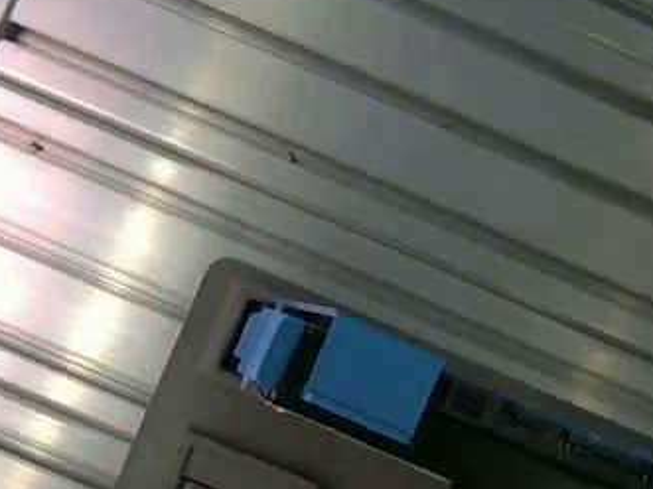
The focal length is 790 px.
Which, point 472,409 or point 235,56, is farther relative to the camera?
point 235,56

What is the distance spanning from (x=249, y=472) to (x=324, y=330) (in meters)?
0.153

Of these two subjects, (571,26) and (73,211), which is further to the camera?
(571,26)

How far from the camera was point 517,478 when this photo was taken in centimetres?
17.9

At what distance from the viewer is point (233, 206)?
1.094ft

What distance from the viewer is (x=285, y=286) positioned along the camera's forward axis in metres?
0.326

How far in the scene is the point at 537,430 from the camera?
0.182 meters

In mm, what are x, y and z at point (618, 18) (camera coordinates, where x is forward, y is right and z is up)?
(364, 127, 98)

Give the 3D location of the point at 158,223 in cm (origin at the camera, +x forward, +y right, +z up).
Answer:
(32.7, -7.1, 0.9)

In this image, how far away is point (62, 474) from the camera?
12.28 inches

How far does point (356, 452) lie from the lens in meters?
0.320

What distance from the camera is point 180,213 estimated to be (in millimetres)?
331

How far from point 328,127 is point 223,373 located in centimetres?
11.4

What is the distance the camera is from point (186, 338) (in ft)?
1.040

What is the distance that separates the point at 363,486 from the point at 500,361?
0.079m

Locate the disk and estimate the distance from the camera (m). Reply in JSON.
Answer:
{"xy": [557, 446], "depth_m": 0.182}

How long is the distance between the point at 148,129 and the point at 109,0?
58 millimetres

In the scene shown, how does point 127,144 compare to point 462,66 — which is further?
point 462,66
